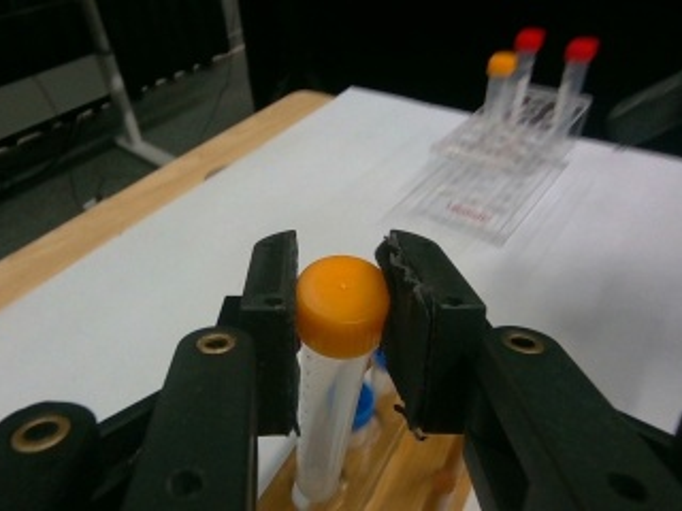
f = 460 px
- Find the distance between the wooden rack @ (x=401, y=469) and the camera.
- 25.3 centimetres.
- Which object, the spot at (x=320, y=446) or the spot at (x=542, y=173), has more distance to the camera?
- The spot at (x=542, y=173).
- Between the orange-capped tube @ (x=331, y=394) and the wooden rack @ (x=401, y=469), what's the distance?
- 17.5 centimetres.
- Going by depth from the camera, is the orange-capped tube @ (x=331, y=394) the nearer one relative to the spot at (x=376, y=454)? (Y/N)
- Y.
